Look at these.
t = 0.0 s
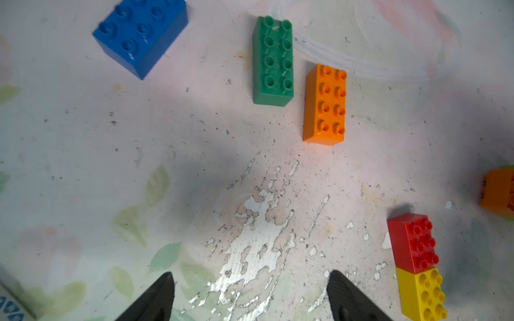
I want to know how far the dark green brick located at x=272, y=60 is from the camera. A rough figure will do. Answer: about 152 mm
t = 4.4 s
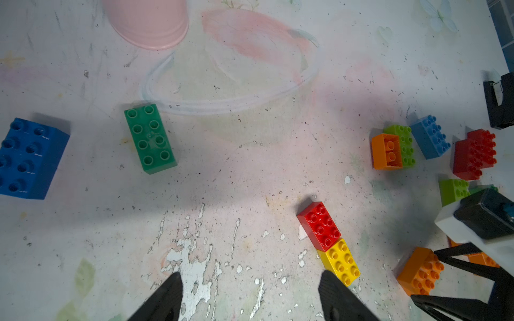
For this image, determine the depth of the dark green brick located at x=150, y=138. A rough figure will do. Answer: about 190 mm
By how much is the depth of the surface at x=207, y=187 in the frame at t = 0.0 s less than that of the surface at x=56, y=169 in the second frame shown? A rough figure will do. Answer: 26 mm
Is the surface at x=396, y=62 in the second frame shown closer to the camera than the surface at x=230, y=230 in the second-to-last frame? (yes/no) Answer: no
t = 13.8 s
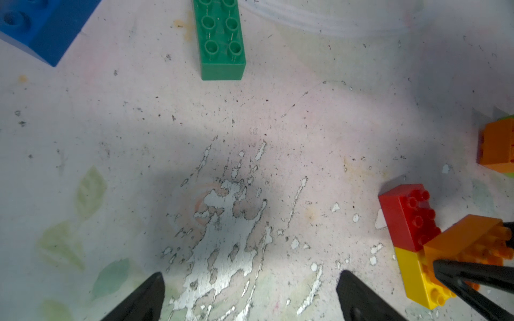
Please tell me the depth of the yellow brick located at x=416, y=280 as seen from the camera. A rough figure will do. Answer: about 155 mm
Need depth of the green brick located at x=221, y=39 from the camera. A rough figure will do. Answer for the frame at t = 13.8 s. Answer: about 126 mm
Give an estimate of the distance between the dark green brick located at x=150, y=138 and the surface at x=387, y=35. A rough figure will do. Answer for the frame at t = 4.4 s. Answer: about 445 mm
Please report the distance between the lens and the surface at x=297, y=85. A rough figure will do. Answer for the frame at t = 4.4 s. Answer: about 269 mm
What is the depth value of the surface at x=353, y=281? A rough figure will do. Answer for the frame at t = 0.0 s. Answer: about 183 mm
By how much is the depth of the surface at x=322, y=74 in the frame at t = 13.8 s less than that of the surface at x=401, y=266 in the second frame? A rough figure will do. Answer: 102 mm
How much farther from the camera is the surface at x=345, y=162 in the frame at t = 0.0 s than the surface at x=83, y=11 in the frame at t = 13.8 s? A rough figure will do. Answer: 69 mm
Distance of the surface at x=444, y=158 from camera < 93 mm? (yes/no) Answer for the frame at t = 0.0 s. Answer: no
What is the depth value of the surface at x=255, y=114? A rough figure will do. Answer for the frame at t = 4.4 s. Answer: about 245 mm
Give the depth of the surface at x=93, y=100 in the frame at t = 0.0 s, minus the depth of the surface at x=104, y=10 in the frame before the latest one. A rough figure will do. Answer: -77 mm
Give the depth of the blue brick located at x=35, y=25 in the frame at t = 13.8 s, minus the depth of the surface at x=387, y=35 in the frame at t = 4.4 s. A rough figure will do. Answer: -239 mm
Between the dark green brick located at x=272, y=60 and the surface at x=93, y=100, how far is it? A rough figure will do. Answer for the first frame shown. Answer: about 146 mm
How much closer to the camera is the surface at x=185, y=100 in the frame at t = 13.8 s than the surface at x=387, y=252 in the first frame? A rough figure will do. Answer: 58 mm
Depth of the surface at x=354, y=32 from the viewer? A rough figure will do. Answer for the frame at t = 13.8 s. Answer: about 178 mm
